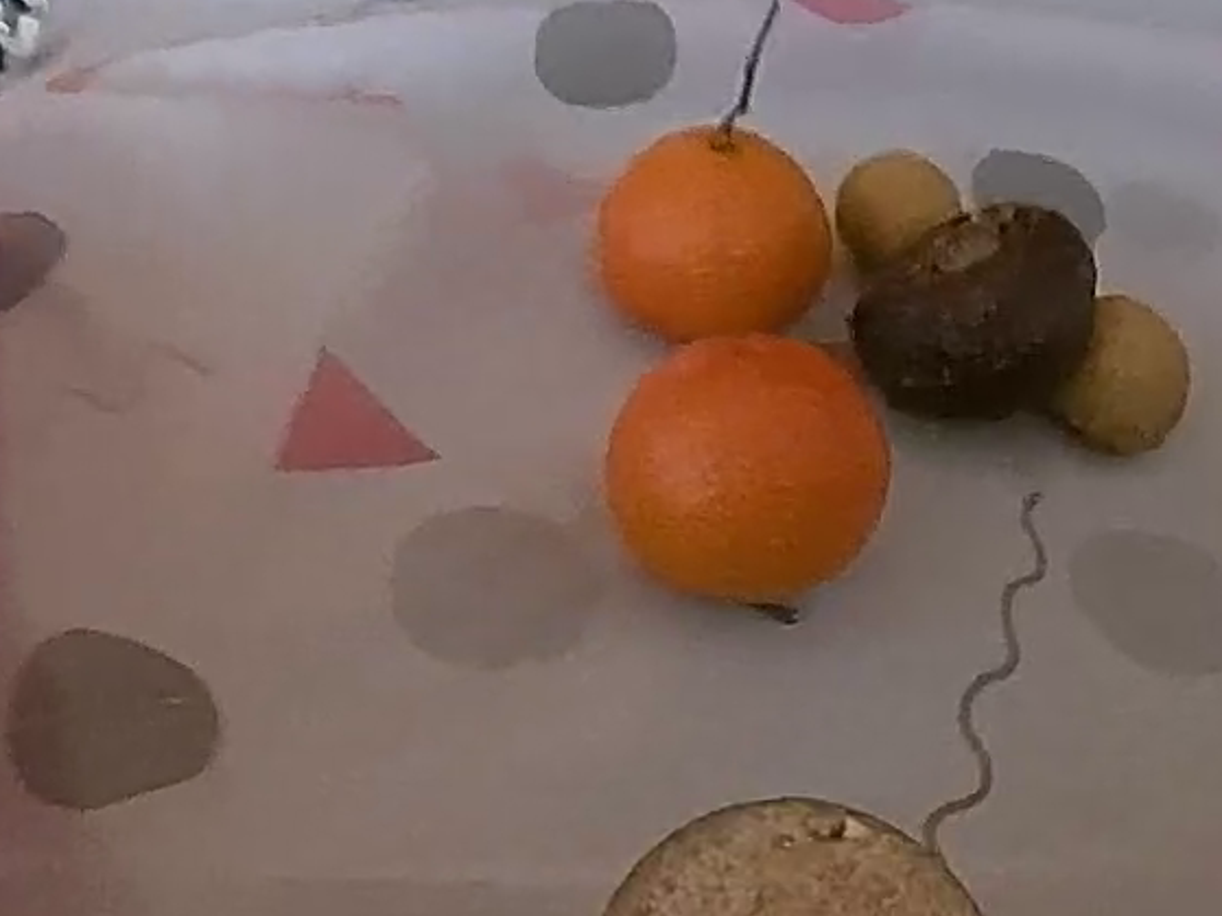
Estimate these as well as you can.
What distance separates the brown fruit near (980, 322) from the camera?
approx. 8.4 in
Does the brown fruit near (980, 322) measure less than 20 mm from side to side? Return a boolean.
false
